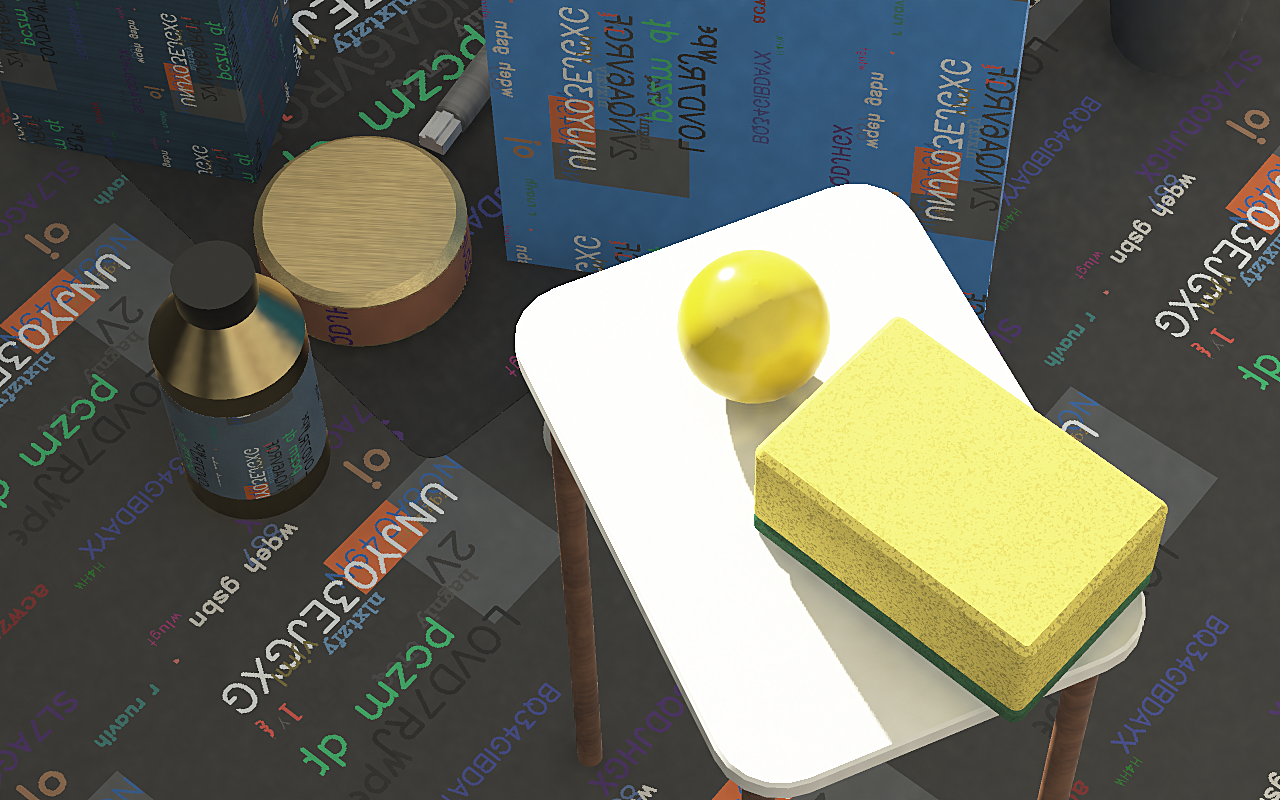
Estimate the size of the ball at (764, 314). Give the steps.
Actual size ~ 4.2 cm
Endpoints: (699, 380), (807, 272)
Apparent size = sqrt((807 - 699)**2 + (380 - 272)**2) = 153 px
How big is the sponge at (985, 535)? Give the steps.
Actual size ~ 9.9 cm
Endpoints: (807, 399), (1106, 627)
Apparent size = sqrt((1106 - 807)**2 + (627 - 399)**2) = 376 px
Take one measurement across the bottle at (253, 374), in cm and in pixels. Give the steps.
Actual size ~ 5.6 cm
Endpoints: (163, 398), (312, 360)
Apparent size = sqrt((312 - 163)**2 + (398 - 360)**2) = 154 px
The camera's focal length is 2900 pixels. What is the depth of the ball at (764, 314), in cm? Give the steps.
Distance from the camera = focal length * actual size / apparent size = 2900 * 4.2 / 153 = 79.6 cm
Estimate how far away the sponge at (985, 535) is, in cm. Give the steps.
Distance from the camera = focal length * actual size / apparent size = 2900 * 9.9 / 376 = 76.4 cm
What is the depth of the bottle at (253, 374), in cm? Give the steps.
Distance from the camera = focal length * actual size / apparent size = 2900 * 5.6 / 154 = 105.5 cm
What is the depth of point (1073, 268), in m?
1.172
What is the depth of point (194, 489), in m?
1.116
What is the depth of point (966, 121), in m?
1.048
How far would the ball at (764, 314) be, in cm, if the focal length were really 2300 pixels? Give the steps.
Distance from the camera = focal length * actual size / apparent size = 2300 * 4.2 / 153 = 63.1 cm
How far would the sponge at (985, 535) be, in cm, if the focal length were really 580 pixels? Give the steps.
Distance from the camera = focal length * actual size / apparent size = 580 * 9.9 / 376 = 15.3 cm
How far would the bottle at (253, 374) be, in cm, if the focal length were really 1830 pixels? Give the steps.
Distance from the camera = focal length * actual size / apparent size = 1830 * 5.6 / 154 = 66.5 cm
